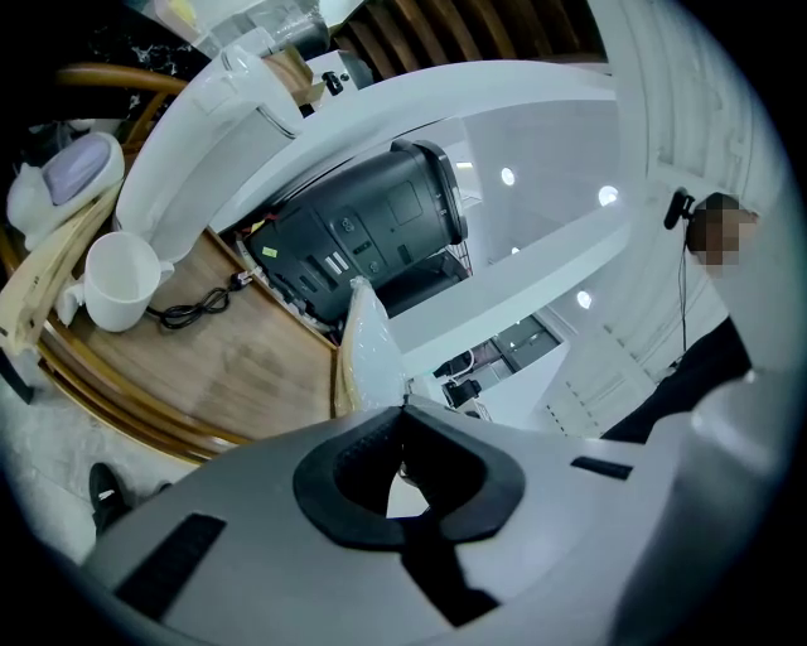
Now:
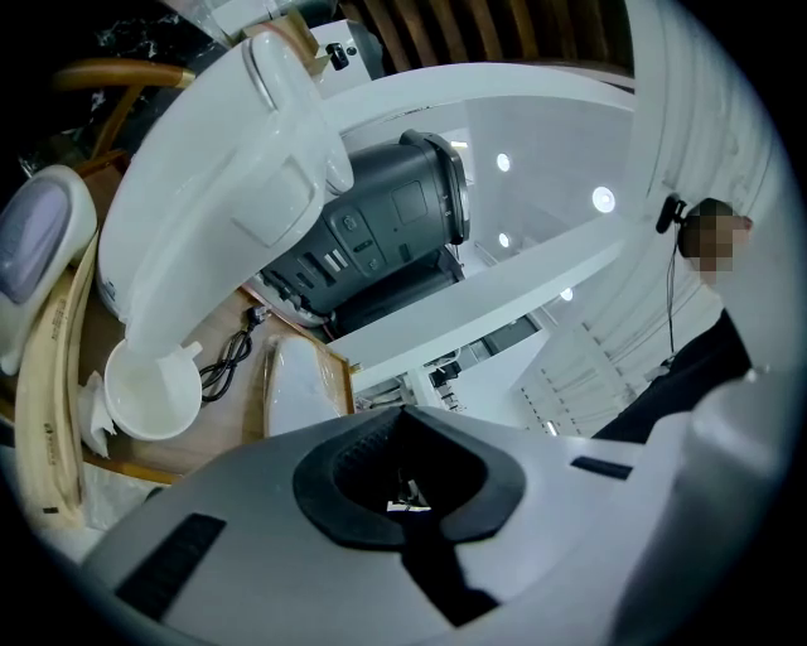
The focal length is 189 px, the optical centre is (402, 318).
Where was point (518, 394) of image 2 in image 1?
[544, 412]
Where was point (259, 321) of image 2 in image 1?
[240, 285]
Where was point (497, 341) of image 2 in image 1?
[518, 358]
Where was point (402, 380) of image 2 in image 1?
[410, 387]
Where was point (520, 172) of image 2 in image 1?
[525, 184]
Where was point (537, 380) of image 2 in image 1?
[563, 395]
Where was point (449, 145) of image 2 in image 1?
[436, 147]
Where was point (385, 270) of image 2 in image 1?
[387, 273]
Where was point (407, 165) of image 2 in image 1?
[399, 169]
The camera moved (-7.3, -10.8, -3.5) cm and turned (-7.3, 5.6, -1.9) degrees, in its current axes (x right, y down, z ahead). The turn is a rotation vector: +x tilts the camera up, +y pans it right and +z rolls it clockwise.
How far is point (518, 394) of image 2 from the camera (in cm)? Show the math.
Same point in image 1: (544, 412)
Lens distortion: too large to triangulate
Depth by eye ≈ 440.2 cm
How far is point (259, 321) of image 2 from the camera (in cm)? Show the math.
Same point in image 1: (240, 285)
Lens distortion: too large to triangulate
Depth by eye ≈ 27.7 cm
